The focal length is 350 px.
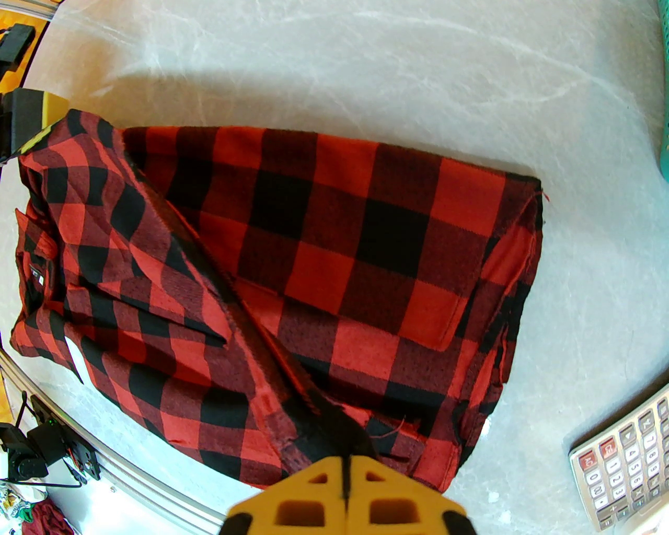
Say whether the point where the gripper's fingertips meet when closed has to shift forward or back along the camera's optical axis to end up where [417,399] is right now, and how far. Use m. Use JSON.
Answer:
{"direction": "forward", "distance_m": 0.124}

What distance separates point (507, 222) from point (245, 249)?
165 mm

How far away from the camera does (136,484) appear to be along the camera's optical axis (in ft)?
1.04

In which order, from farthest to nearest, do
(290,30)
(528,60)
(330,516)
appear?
1. (290,30)
2. (528,60)
3. (330,516)

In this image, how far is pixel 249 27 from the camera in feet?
0.70

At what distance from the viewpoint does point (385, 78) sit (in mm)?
199

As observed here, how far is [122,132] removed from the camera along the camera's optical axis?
9.78 inches

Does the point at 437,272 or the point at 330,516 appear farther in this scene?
the point at 437,272

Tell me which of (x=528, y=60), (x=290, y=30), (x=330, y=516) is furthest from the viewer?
(x=290, y=30)

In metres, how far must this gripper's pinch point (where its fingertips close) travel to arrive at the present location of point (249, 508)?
0.04

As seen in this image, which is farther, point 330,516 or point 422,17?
point 422,17

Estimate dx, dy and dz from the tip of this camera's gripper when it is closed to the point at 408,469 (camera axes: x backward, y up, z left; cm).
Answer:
(-12.2, -7.9, -4.9)

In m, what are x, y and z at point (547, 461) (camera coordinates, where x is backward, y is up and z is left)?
(-0.198, -0.134, -0.161)

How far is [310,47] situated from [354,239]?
5.74 inches

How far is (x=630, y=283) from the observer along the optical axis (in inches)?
6.75

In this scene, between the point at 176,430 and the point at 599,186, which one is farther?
the point at 176,430

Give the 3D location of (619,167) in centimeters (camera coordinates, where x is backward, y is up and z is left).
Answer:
(-16.4, 7.9, -19.5)

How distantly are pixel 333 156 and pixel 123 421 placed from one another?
0.33 metres

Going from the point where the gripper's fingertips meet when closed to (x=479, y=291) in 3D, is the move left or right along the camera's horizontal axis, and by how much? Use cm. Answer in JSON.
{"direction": "right", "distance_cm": 8.4}

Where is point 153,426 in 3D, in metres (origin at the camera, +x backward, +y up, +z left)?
(-0.257, -0.126, 0.158)

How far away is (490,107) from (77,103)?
413 mm

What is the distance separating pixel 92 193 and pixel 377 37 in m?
0.26

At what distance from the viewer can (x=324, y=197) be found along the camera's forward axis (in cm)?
21.0

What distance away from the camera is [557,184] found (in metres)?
0.18

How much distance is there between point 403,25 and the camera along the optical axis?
189mm

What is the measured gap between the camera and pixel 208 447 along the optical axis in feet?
0.80

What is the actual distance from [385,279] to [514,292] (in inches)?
3.13
